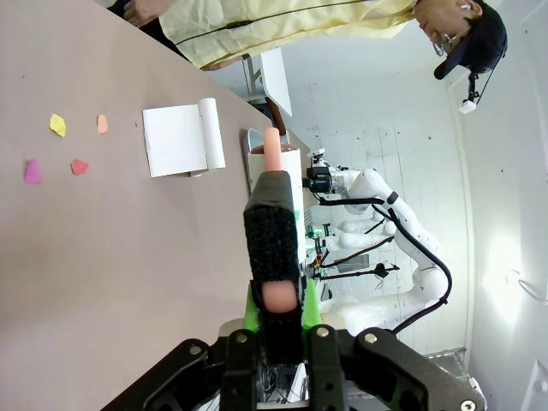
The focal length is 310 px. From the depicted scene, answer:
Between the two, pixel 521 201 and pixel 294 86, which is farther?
pixel 294 86

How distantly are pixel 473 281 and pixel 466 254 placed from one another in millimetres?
379

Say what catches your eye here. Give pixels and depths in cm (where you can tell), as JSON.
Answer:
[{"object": "table", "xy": [103, 273], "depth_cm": 30.6}, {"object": "lint roller", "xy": [276, 166]}]

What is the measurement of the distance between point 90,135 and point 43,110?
74 mm

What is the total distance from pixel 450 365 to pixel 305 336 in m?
4.68

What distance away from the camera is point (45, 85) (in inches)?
9.14

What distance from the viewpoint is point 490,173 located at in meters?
2.95

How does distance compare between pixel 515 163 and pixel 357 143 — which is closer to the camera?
pixel 515 163

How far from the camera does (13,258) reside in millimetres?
194

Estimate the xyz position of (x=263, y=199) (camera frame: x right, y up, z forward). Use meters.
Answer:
(-0.006, 0.007, 0.102)

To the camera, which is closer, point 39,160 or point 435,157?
point 39,160

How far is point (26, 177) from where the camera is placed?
8.46 inches

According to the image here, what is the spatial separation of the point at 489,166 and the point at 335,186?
9.830 ft

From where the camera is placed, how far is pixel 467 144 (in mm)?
3460

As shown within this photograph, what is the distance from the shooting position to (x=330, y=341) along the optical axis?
9.8 centimetres

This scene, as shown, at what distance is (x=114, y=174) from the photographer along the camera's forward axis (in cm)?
34.3

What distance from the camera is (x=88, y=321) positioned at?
10.67 inches

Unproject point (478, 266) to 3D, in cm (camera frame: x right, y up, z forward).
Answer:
(254.4, -57.7, 339.4)
